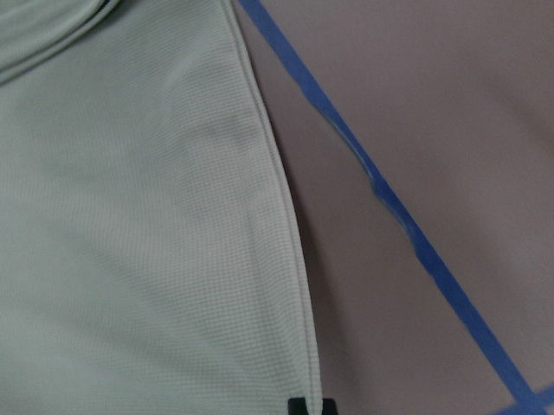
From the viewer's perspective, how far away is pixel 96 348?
24.7 cm

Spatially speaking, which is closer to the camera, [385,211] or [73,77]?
[385,211]

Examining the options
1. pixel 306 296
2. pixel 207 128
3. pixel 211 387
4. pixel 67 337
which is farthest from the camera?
pixel 67 337

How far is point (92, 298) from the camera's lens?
25.2 centimetres

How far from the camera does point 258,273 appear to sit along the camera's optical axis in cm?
20.8

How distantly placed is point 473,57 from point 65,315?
0.940 feet

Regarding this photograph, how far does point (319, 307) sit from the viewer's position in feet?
0.755

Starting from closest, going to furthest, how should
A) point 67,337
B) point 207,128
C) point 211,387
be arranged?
point 211,387 → point 207,128 → point 67,337

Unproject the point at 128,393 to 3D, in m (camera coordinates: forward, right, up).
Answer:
(0.238, -0.089, -0.112)

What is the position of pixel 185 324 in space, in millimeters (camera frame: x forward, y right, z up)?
(218, -50, -65)

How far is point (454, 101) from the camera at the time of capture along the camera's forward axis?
21.1cm

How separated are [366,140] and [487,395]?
6.00 inches

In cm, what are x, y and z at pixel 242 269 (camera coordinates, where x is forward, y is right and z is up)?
(21.7, -1.9, -3.4)

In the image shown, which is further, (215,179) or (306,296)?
(215,179)

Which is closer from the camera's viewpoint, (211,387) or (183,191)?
(211,387)

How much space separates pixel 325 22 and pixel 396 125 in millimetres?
70

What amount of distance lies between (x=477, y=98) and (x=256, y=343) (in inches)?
6.63

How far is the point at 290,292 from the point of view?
0.183m

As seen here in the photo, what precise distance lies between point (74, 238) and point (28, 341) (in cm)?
7.8

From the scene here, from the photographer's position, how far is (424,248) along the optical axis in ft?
0.713

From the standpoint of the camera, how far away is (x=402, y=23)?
0.705ft

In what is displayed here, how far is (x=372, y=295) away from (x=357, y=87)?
0.116m

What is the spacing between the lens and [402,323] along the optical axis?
0.221 metres
